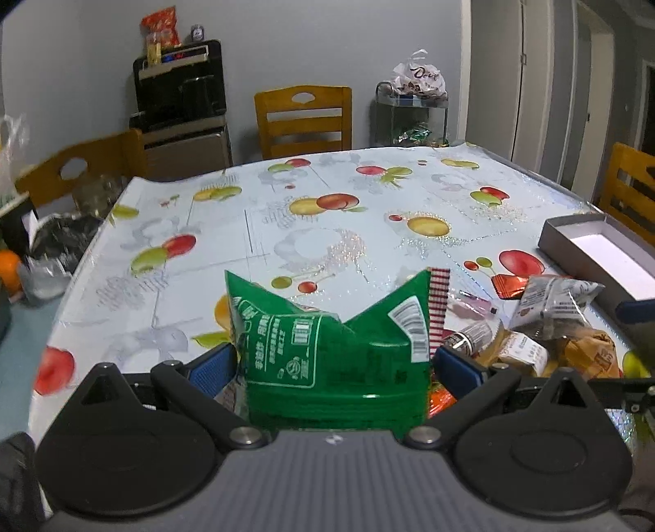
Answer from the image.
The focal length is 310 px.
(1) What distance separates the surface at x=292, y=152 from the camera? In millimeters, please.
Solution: about 1283 mm
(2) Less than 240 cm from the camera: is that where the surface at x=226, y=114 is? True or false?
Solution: true
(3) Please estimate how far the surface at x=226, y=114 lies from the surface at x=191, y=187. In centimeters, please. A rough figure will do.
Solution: about 94 cm
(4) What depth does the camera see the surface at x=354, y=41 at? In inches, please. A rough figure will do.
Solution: about 46 in
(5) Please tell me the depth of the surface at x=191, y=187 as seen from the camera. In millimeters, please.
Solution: about 525 mm
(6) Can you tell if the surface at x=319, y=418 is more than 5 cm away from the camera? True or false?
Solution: true
